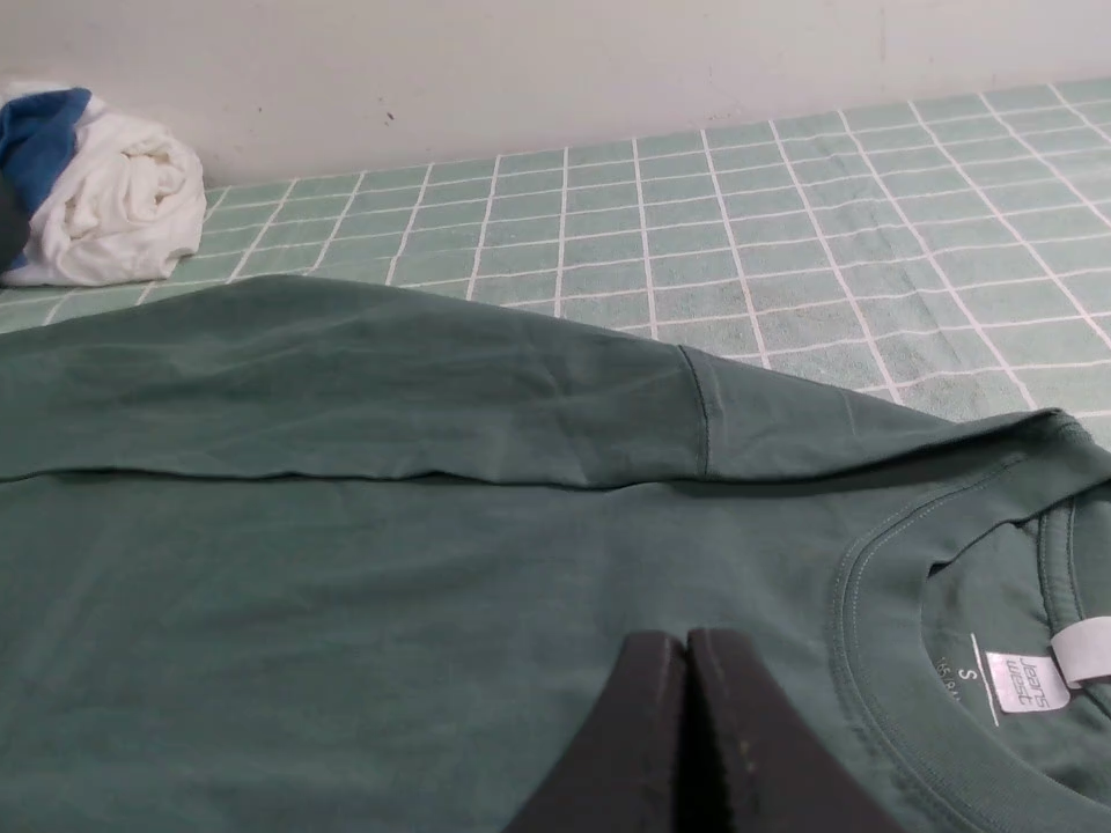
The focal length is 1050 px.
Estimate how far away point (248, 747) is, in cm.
30.9
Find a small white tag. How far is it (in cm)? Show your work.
Pixel: (1023, 675)
Edges: (992, 682), (1064, 682)
Size in pixels = 1064 - 992 = 72 px
Physical size ≈ 2.0 cm
Distance from the camera = focal length · physical size / size in pixels = 1050 · 2.0 / 72 = 29.2 cm
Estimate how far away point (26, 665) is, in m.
0.348
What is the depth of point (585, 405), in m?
0.435
